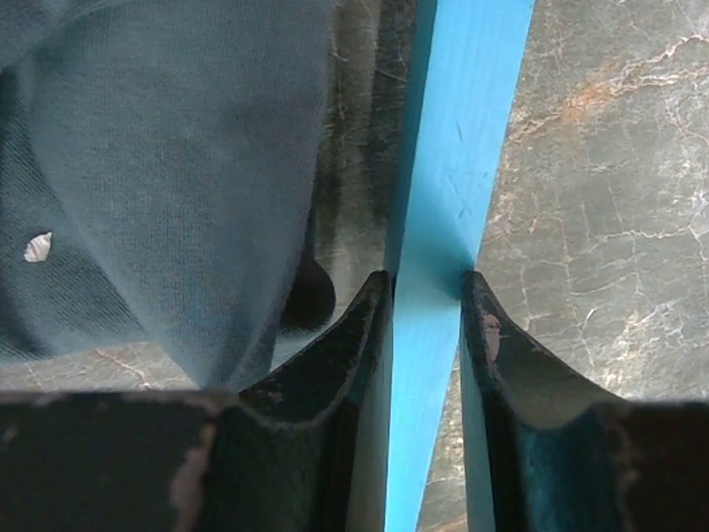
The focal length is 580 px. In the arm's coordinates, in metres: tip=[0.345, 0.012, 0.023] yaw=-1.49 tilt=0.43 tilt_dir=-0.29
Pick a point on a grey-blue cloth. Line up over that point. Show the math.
Grey-blue cloth: at (94, 22)
Going straight down, the gripper lands at: (416, 249)
Error right in the picture ≈ -0.060 m
Error up in the picture ≈ 0.069 m
Picture right, in the arm's axes = (cos(yaw), sin(yaw)) = (cos(-1.49), sin(-1.49)) = (0.081, -0.997)
Picture up, in the arm's axes = (-sin(yaw), cos(yaw)) = (0.997, 0.081)
Move = error right × picture right + error up × picture up = -0.060 × (0.081, -0.997) + 0.069 × (0.997, 0.081) = (0.064, 0.065) m
New position = tip + move = (0.345, 0.012) + (0.064, 0.065) = (0.409, 0.077) m
Length of the move = √(0.064² + 0.065²) = 0.091 m
Lined up to begin with (within 0.02 m)? 0.091 ≥ 0.02, so no
